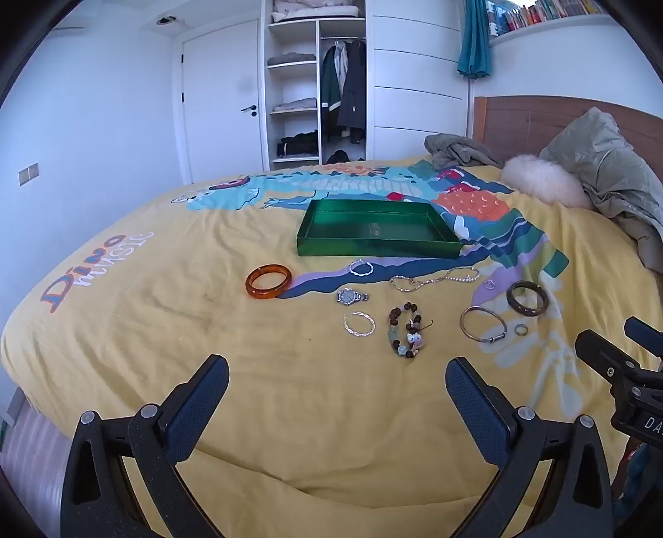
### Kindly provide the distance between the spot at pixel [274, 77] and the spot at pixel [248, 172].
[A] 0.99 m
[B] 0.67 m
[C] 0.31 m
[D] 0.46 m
A

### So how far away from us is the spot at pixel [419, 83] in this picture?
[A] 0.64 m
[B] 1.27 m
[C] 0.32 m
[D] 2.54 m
B

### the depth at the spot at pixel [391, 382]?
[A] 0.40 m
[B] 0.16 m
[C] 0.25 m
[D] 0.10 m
C

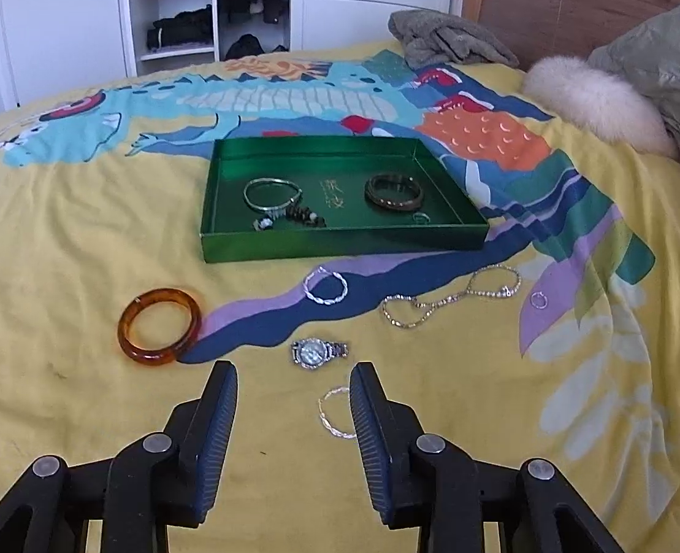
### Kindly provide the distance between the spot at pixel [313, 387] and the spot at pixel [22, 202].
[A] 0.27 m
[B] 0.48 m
B

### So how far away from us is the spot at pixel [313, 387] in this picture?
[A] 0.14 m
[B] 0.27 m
B

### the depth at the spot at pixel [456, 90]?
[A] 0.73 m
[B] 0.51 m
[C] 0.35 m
A

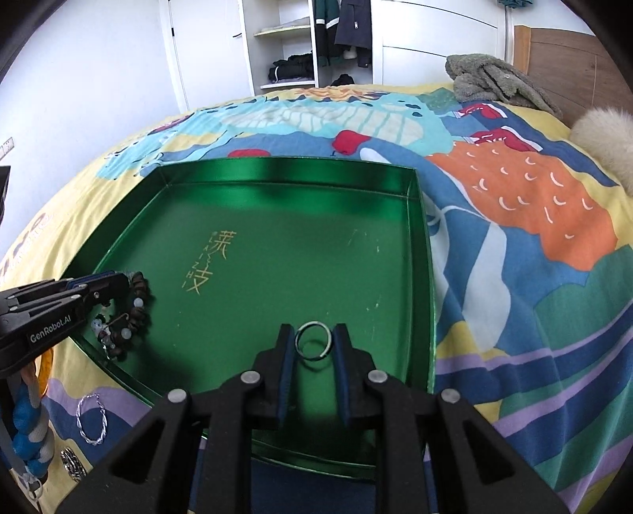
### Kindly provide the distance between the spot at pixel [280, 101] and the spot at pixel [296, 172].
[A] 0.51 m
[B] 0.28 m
A

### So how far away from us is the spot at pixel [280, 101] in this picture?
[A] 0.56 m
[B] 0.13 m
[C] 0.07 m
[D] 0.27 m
A

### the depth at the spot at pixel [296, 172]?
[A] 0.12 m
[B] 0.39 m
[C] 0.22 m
C

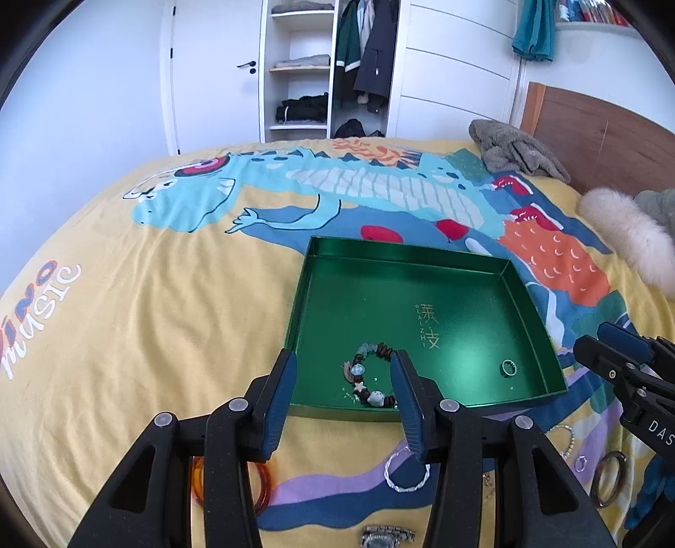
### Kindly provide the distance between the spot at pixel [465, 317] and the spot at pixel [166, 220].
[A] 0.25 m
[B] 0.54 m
B

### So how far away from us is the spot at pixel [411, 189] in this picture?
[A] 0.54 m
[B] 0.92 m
A

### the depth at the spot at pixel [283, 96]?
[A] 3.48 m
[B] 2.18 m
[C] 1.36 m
C

